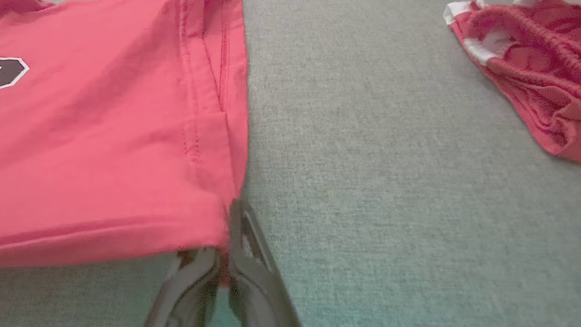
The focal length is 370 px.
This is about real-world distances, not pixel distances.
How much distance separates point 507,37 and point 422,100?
65mm

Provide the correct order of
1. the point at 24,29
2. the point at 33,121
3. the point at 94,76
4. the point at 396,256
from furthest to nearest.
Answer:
the point at 24,29, the point at 94,76, the point at 33,121, the point at 396,256

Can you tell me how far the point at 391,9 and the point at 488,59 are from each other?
11.0 cm

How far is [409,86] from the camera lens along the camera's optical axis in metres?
0.220

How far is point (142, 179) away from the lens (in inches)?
5.45

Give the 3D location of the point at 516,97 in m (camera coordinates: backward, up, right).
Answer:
(-0.213, 0.034, 0.115)

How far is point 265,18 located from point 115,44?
112 millimetres

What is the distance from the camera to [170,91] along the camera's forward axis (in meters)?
0.195

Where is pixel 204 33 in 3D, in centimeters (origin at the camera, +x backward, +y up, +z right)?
(-24.6, 8.8, -5.8)

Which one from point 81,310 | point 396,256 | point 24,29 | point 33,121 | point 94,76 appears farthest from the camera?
point 24,29

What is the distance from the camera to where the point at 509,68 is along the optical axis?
0.208 metres

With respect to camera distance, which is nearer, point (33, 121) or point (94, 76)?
point (33, 121)

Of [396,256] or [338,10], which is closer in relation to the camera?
[396,256]

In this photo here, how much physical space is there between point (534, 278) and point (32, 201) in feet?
0.622

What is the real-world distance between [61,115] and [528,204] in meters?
0.218

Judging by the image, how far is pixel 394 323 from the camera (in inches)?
5.10

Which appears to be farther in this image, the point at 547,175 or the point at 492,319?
the point at 547,175

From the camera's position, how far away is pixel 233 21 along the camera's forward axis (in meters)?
0.258

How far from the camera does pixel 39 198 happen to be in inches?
5.13

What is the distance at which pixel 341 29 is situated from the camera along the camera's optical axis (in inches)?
10.64

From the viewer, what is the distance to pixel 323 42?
0.253 meters

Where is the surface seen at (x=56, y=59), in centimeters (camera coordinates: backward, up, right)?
(-22.1, 6.9, -15.2)

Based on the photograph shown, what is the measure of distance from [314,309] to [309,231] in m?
0.031
